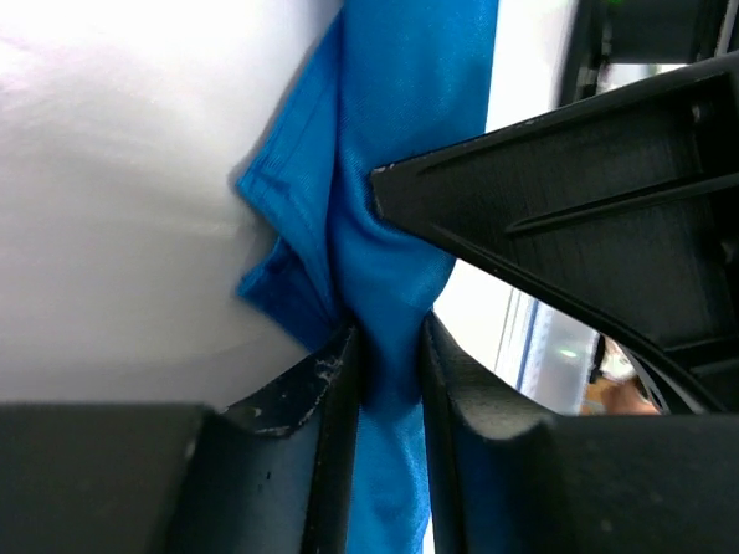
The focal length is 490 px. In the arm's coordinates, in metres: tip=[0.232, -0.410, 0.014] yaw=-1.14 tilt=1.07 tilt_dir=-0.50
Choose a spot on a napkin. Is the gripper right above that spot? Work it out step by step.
Napkin: at (409, 143)
Going straight down, the gripper lands at: (385, 318)
Offset right in the picture ≈ -0.003 m
Offset up in the picture ≈ 0.053 m
Picture right, in the arm's axes = (cos(yaw), sin(yaw)) = (cos(-1.14), sin(-1.14)) = (0.418, -0.909)
Picture up, in the arm's axes = (-sin(yaw), cos(yaw)) = (0.909, 0.418)
Move = offset right × picture right + offset up × picture up = -0.003 × (0.418, -0.909) + 0.053 × (0.909, 0.418) = (0.047, 0.025) m
Target = tip + move = (0.232, -0.410) + (0.047, 0.025) = (0.279, -0.385) m
Length of the move = √(0.047² + 0.025²) = 0.053 m
Lined up (within 0.02 m)? 0.053 ≥ 0.02, so no
